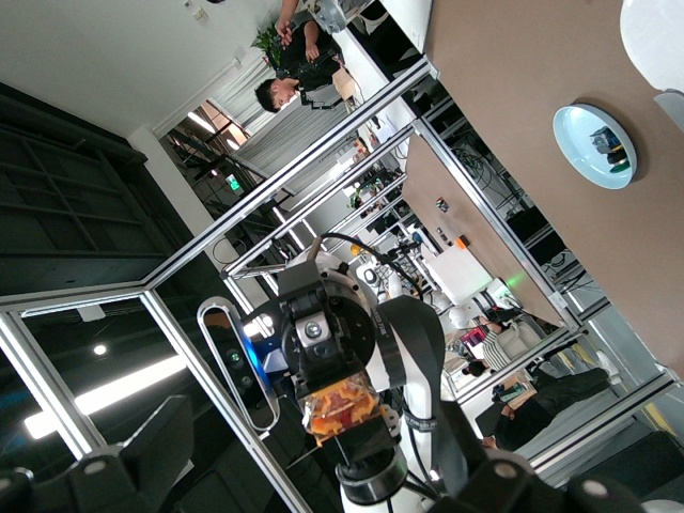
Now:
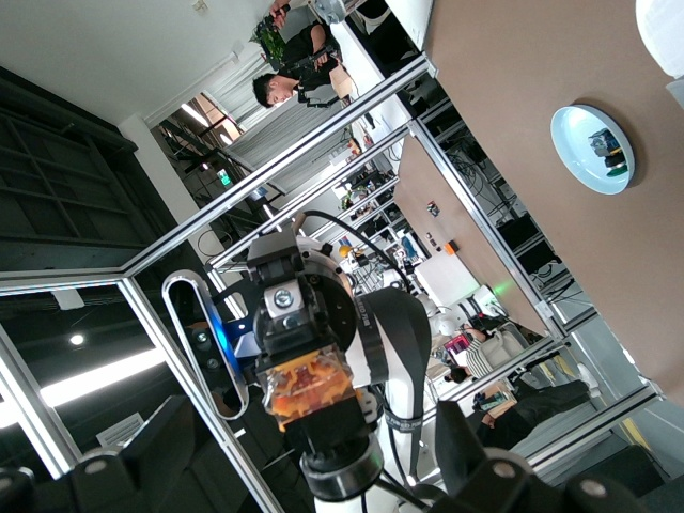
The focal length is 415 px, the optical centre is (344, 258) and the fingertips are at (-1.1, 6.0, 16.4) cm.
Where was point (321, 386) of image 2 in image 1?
[351, 407]
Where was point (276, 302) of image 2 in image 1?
[307, 333]
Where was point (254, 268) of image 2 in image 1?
[285, 302]
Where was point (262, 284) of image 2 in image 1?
[292, 316]
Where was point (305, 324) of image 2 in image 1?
[334, 355]
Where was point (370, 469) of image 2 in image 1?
[396, 476]
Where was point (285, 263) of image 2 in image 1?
[312, 296]
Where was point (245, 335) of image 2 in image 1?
[272, 351]
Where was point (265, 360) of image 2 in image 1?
[302, 387]
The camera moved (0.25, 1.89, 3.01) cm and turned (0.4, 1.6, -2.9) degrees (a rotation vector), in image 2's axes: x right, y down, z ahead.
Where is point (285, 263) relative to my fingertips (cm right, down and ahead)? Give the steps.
Same point in image 1: (312, 296)
Lens distortion: small
Corrected for the turn = (312, 296) rotated by (-0.4, -1.6, 2.9) degrees = (298, 297)
Disparity in y = 297 − 263 = 34 px
Pixels from centre = 297 − 258 = 39 px
Depth = (focal length × move down − pixels from centre × move ahead) ÷ disparity = (415 × 1.89 − 39 × 3.01) ÷ 34 = (784.35 − 117.39) ÷ 34 = 666.96 ÷ 34 = 19.6 cm
Right of the camera = (x − centre x) × depth ÷ focal length = (285 − 344) × 19.6 ÷ 415 = -2.8 cm
Down from the camera = (y − centre y) × depth ÷ focal length = (263 − 258) × 19.6 ÷ 415 = 0.2 cm
Offset = (right, down, depth) − fingertips = (-2.8, 0.2, 19.6) − (-1.1, 6.0, 16.4) = (-1.7, -5.8, 3.2) cm
If I closed now, would that point be between the fingertips? no
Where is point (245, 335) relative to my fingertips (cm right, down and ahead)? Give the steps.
Same point in image 1: (272, 351)
Lens distortion: small
Corrected for the turn = (272, 351) rotated by (-0.4, -1.6, 2.9) degrees = (255, 350)
Disparity in y = 350 − 335 = 15 px
Pixels from centre = 350 − 258 = 92 px
Depth = (focal length × move down − pixels from centre × move ahead) ÷ disparity = (415 × 1.89 − 92 × 3.01) ÷ 15 = (784.35 − 276.92) ÷ 15 = 507.43 ÷ 15 = 33.8 cm
Right of the camera = (x − centre x) × depth ÷ focal length = (245 − 344) × 33.8 ÷ 415 = -8.1 cm
Down from the camera = (y − centre y) × depth ÷ focal length = (335 − 258) × 33.8 ÷ 415 = 6.3 cm
Offset = (right, down, depth) − fingertips = (-8.1, 6.3, 33.8) − (-1.1, 6.0, 16.4) = (-7.0, 0.3, 17.4) cm
If I closed now, would that point be between the fingertips? no
